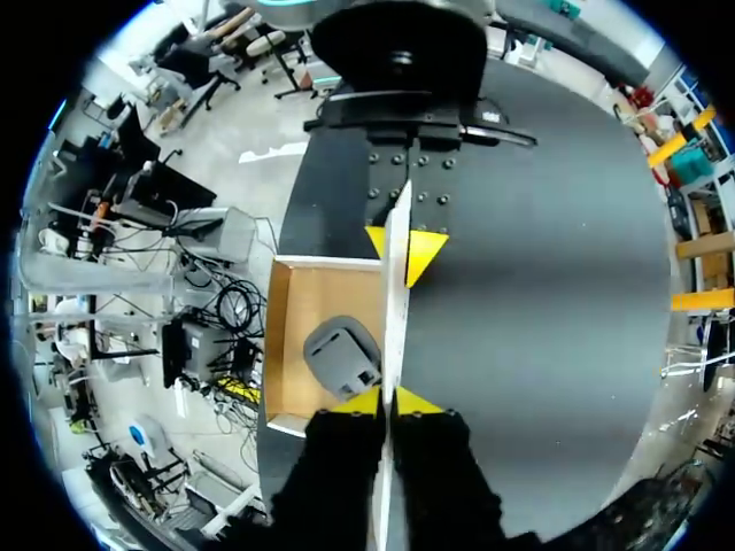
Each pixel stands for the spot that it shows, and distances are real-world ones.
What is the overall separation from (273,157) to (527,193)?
4.613 ft

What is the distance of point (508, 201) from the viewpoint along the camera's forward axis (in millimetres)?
258

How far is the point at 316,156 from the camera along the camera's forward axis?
293 millimetres

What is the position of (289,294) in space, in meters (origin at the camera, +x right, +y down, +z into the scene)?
(-0.116, 0.000, 0.282)

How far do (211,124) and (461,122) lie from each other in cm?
245.0

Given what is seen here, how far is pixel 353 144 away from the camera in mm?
287

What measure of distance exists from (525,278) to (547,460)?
27.3 cm

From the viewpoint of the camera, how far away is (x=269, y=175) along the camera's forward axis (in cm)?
114.2

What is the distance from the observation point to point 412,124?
0.103 m

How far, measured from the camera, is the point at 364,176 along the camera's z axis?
11.07 inches

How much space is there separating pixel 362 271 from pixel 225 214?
0.890 meters

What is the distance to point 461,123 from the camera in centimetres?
10.0

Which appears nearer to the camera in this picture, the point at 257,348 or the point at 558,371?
the point at 558,371

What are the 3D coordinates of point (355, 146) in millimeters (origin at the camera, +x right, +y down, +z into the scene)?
(-40, -205, 286)

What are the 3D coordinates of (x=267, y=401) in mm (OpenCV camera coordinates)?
(-145, 132, 252)

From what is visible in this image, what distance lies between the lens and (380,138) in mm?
113

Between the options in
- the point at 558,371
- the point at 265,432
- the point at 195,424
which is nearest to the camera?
the point at 558,371

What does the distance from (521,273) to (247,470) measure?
5.908 feet

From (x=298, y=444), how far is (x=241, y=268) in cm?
99.1

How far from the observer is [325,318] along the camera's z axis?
273mm

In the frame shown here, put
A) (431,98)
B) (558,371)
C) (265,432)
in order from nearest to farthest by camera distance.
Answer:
1. (431,98)
2. (558,371)
3. (265,432)

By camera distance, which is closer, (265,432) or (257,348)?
(265,432)
